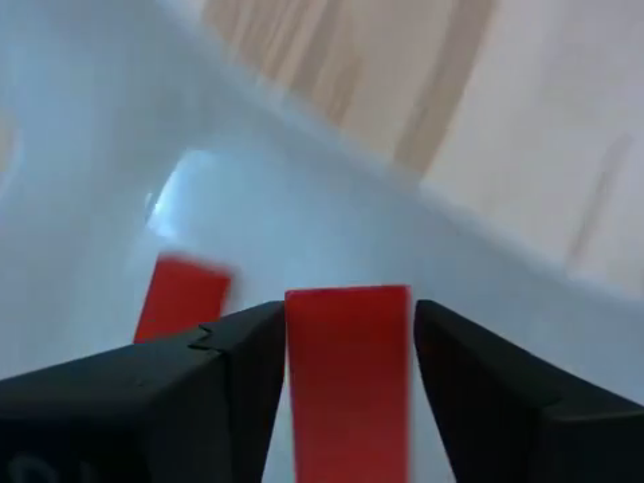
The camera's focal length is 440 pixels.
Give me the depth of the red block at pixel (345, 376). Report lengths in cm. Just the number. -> 9.8
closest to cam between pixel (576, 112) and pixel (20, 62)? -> pixel (20, 62)
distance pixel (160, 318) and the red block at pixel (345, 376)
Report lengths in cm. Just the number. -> 10.2
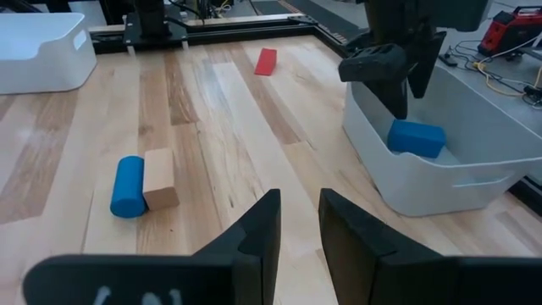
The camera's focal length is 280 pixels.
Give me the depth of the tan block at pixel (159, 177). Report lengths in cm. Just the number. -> 27.3
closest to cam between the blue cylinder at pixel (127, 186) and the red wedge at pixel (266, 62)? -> blue cylinder
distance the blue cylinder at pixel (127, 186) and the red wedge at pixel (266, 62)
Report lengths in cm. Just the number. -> 35.1
